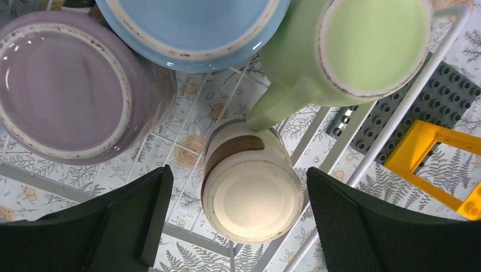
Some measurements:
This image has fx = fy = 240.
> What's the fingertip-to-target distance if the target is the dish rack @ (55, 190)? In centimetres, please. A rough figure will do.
25 centimetres
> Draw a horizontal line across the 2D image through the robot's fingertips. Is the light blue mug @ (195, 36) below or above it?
above
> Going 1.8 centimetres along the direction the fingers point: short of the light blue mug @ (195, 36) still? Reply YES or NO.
YES
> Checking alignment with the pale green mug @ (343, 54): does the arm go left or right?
right
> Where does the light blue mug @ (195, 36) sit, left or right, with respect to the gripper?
left
